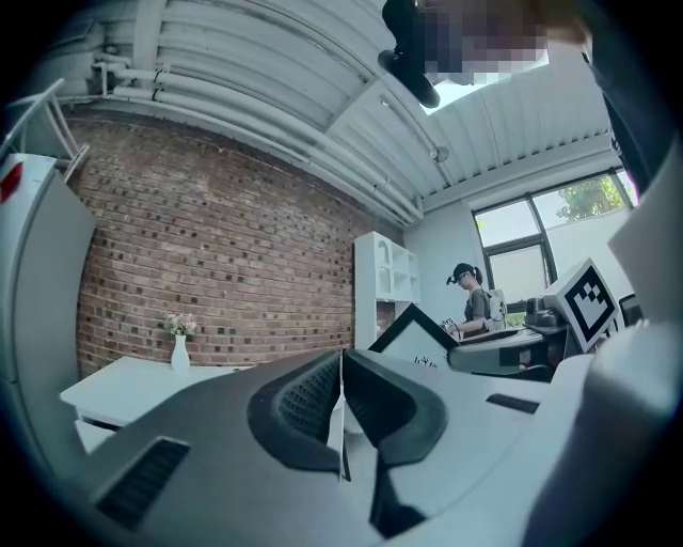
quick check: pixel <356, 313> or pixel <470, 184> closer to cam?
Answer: pixel <356, 313>
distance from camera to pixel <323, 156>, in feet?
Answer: 5 ft
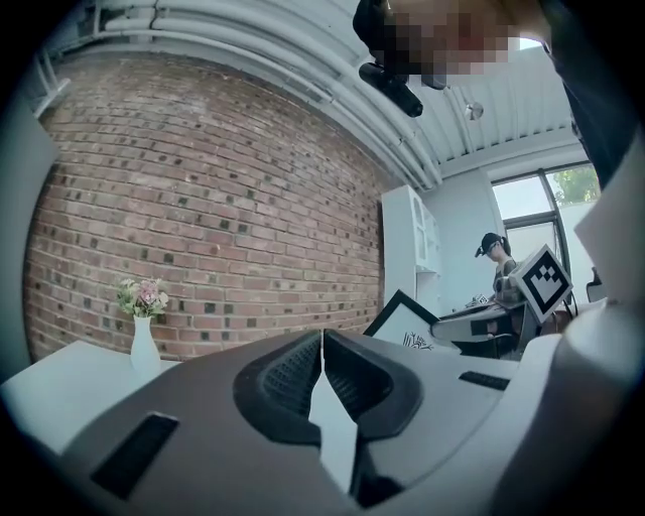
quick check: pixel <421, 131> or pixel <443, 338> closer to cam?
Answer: pixel <443, 338>
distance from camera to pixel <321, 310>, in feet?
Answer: 3 ft
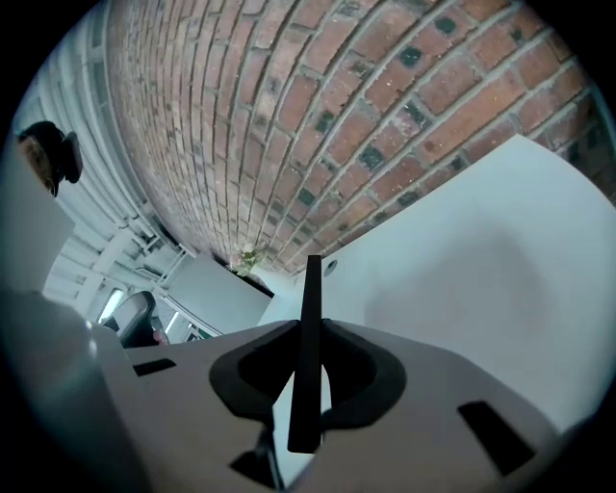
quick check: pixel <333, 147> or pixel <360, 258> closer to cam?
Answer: pixel <333, 147>
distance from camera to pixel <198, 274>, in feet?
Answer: 4 ft
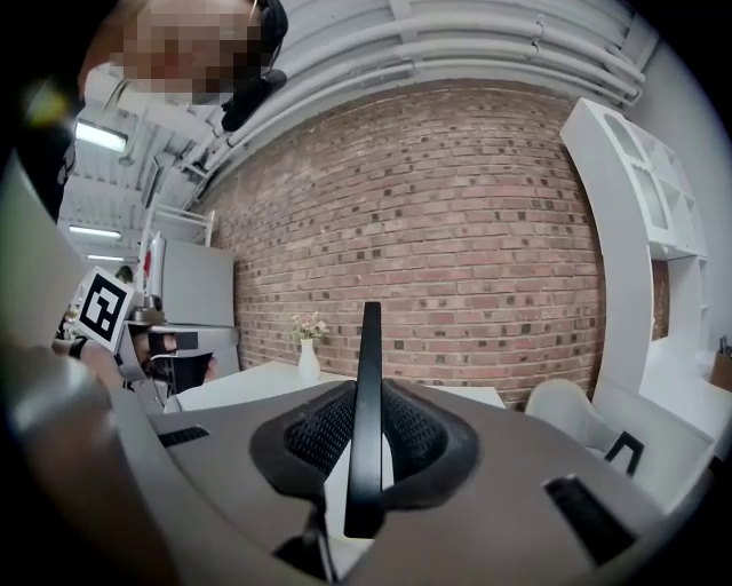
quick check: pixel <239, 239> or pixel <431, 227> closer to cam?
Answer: pixel <431, 227>
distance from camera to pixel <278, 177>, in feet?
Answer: 3 ft
